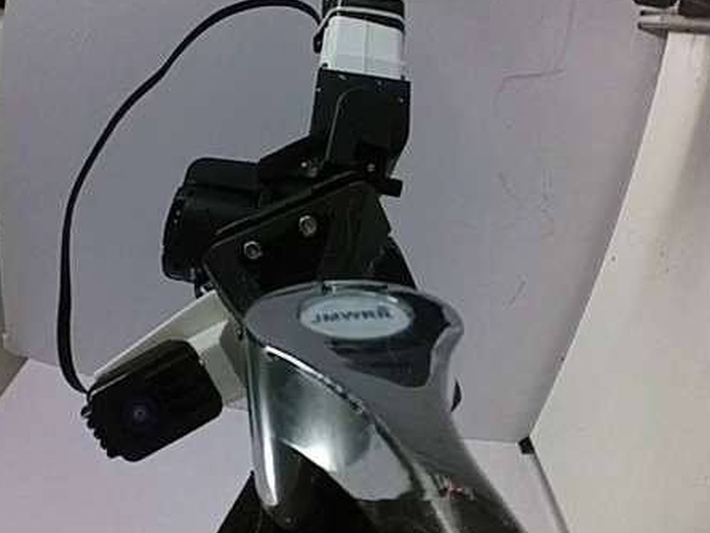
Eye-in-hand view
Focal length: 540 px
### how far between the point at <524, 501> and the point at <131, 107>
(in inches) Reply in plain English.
As the crow flies, the point at <524, 501> to the point at <131, 107> is 34.1 inches.

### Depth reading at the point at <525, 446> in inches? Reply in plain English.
In this image, the depth of the point at <525, 446> is roughly 37.5 inches.

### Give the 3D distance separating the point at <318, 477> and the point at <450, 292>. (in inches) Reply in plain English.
The point at <318, 477> and the point at <450, 292> are 30.8 inches apart.

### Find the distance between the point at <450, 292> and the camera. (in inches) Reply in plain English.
The range from the camera to the point at <450, 292> is 32.9 inches.

